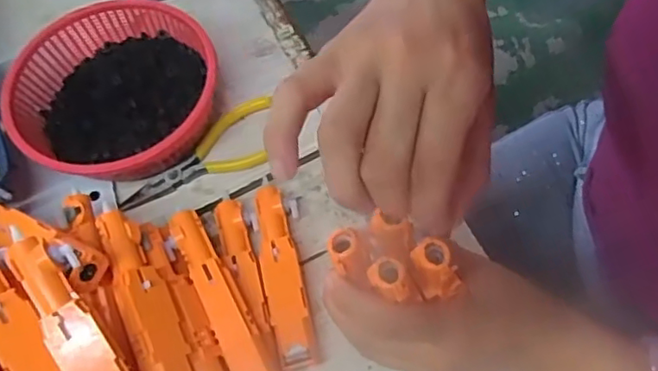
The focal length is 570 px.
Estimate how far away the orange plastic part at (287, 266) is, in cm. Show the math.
Opposite edges: (262, 188), (301, 367)
Actual size ~ 11.7 cm
Size in pixels = sqrt((301 - 262)**2 + (367 - 188)**2) = 183 px
Distance from the camera = focal length * actual size / size in pixels = 570 * 11.7 / 183 = 36.4 cm
